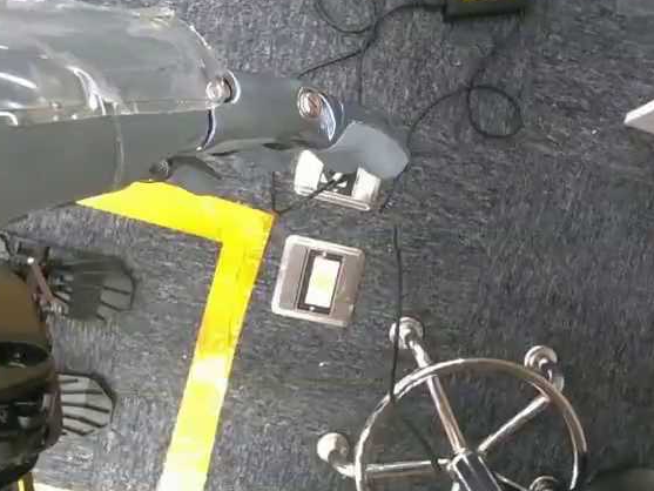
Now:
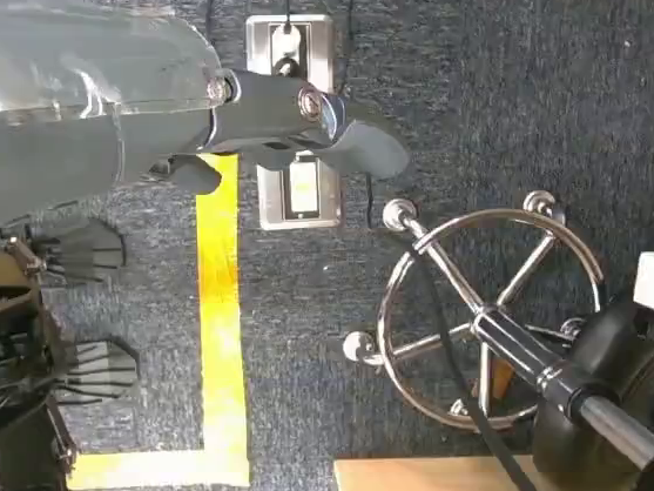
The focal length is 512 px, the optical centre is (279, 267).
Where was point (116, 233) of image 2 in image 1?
[130, 276]
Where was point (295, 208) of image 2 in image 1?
[308, 300]
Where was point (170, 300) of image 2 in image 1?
[163, 353]
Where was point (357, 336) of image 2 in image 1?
[334, 438]
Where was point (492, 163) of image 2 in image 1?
[506, 309]
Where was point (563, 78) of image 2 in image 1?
[592, 247]
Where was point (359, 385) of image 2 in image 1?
[323, 486]
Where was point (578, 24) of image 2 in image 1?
[618, 202]
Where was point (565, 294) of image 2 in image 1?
[544, 449]
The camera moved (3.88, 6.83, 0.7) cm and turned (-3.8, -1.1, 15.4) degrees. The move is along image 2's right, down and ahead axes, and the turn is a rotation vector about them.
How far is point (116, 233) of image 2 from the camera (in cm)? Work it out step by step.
Same point in image 1: (130, 276)
Lens distortion: small
Corrected for the turn = (130, 276) rotated by (3.8, 1.1, -15.4) degrees = (144, 280)
Disparity in y = 280 − 233 = 47 px
Pixels from centre = 280 − 267 = 13 px
Depth = (focal length × move down − pixels from centre × move ahead) / disparity = (512 × 6.83 − 13 × 0.7) / 47 = (3496.96 − 9.1) / 47 = 3487.86 / 47 = 74.2 cm
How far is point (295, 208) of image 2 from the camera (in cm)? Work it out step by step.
Same point in image 1: (308, 300)
Lens distortion: small
Corrected for the turn = (308, 300) rotated by (3.8, 1.1, -15.4) degrees = (321, 256)
Disparity in y = 256 − 208 = 48 px
Pixels from centre = 256 − 267 = -11 px
Depth = (focal length × move down − pixels from centre × move ahead) / disparity = (512 × 6.83 − (-11) × 0.7) / 48 = (3496.96 − (-7.7)) / 48 = 3504.66 / 48 = 73.0 cm
